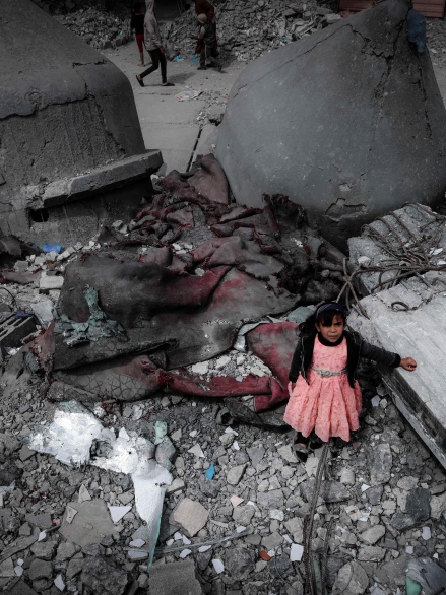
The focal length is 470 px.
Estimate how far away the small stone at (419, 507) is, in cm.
242.2
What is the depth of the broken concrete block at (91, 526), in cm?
245.3
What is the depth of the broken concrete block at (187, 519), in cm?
247.9
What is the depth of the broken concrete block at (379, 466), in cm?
260.7
